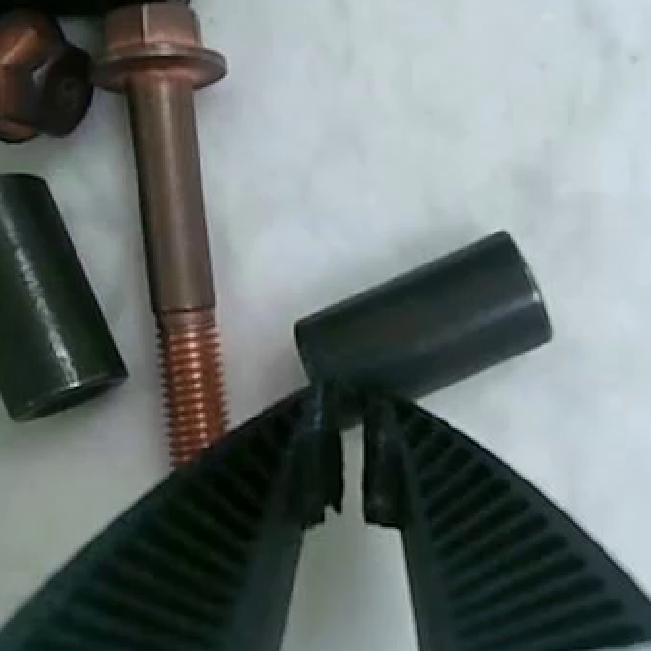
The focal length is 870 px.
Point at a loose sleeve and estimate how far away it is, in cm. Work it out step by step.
Position in the image: (423, 320)
Endpoints: (311, 380), (533, 282)
Size in pixels = √((533 - 311)² + (380 - 282)²) = 243 px
True size ≈ 3.4 cm
Distance = focal length · true size / size in pixels = 870 · 3.4 / 243 = 12.2 cm
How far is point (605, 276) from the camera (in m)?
0.130
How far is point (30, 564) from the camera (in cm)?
13.5
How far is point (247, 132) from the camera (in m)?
0.138
